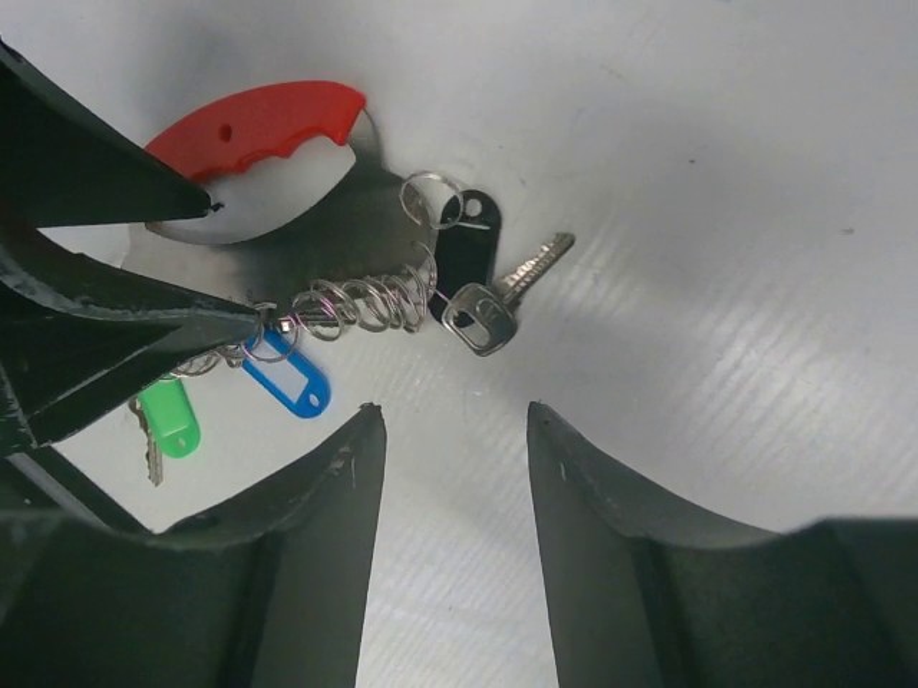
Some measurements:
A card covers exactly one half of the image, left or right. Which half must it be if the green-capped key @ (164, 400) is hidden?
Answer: Left.
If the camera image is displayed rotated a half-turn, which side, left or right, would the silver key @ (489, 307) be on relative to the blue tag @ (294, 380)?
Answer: Left.
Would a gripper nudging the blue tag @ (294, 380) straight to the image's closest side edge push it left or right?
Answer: Left.
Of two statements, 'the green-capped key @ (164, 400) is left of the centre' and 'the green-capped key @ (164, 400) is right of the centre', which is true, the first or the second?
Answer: The first.
